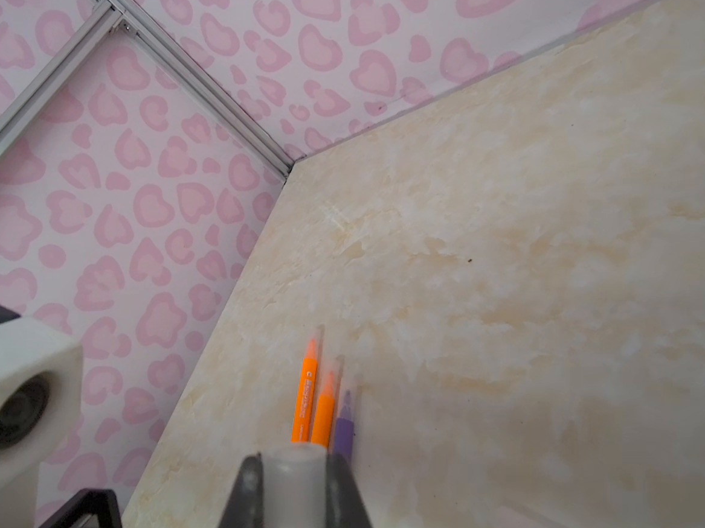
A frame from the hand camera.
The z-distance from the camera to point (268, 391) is 46cm.
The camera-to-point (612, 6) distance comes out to 44cm.
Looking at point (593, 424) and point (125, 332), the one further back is point (125, 332).
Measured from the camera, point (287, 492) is 8cm away.
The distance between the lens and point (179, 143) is 69cm.
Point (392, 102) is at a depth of 63cm.
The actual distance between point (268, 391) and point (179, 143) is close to 47cm.
